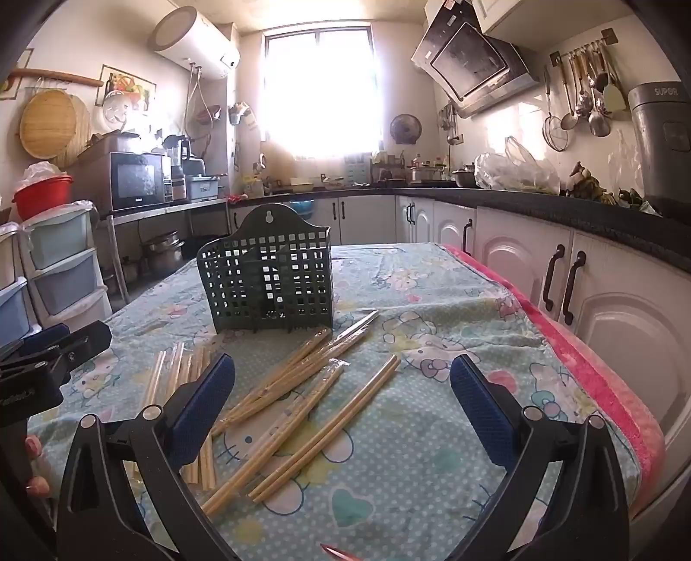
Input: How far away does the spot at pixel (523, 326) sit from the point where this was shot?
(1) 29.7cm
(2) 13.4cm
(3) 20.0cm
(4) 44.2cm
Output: 1
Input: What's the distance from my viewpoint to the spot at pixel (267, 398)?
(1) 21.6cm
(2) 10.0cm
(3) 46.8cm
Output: 1
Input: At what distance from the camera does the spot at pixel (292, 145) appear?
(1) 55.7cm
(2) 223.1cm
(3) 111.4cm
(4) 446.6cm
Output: 2
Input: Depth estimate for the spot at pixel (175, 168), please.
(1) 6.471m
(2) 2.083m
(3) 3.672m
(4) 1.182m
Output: 4
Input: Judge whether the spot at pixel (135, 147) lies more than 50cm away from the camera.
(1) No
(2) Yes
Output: 2
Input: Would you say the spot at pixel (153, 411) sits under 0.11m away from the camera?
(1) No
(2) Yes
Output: 2
